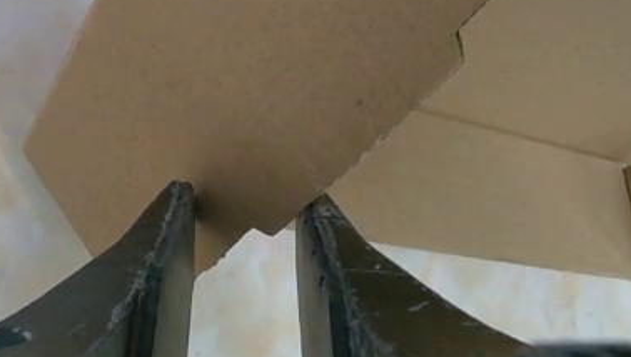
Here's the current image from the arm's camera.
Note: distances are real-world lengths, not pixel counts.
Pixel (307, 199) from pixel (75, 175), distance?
Around 7.8 cm.
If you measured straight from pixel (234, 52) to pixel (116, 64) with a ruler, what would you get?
Around 3.6 cm.
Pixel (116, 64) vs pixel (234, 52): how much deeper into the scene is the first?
Around 2.1 cm.
